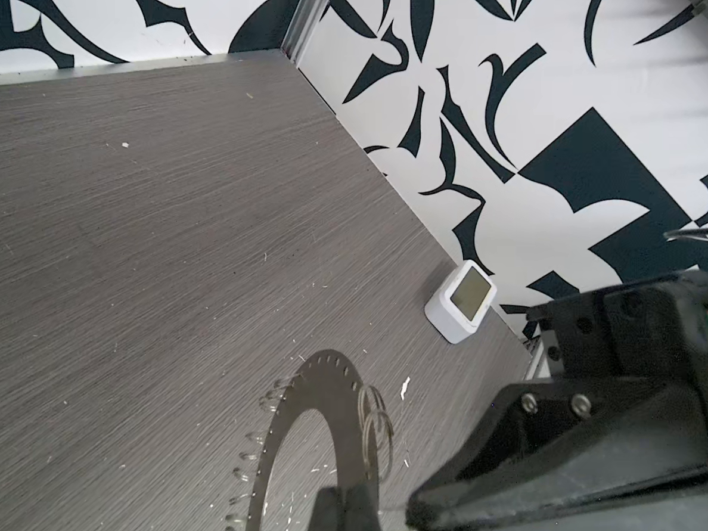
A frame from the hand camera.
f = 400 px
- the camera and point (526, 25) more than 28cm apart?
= Yes
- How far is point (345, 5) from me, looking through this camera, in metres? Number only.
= 0.756
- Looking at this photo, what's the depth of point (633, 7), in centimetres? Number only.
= 54.6
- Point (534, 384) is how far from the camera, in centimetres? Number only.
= 15.1
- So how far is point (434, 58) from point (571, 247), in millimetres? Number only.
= 380
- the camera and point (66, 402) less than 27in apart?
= Yes
